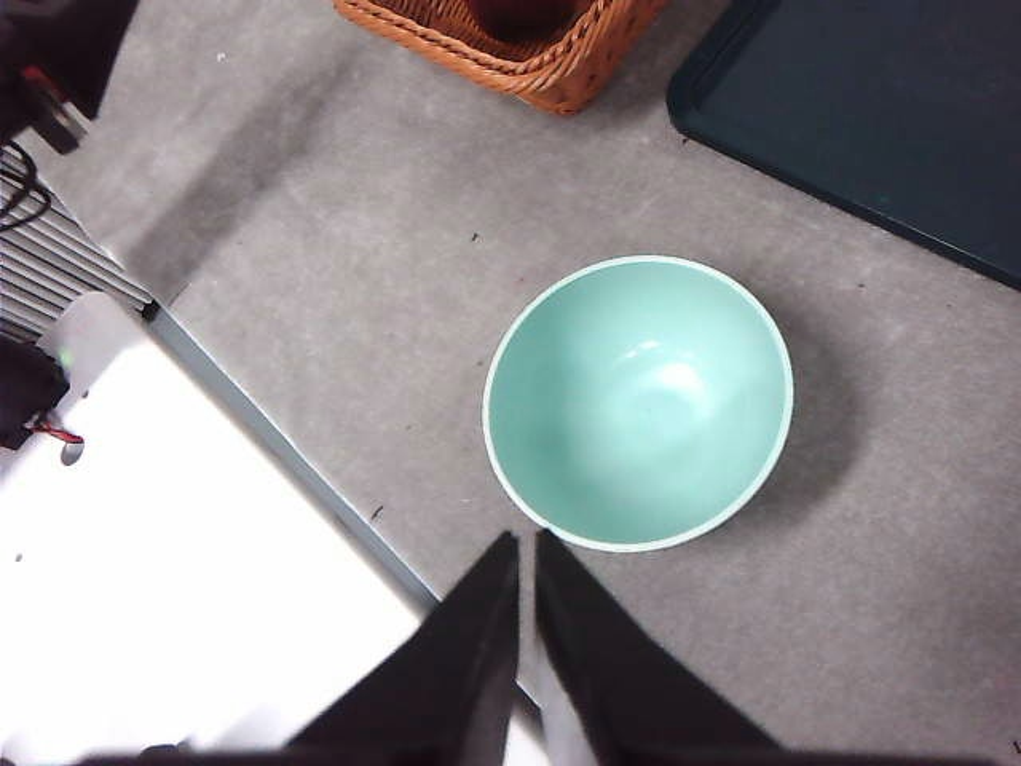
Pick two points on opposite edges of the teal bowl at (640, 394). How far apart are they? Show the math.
True span: about 11.9 cm
Edge pixels: (484, 402), (792, 402)
Span in the image = 792 - 484 = 308 px
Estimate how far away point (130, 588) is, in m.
0.399
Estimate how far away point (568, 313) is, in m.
0.315
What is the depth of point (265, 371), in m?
0.419
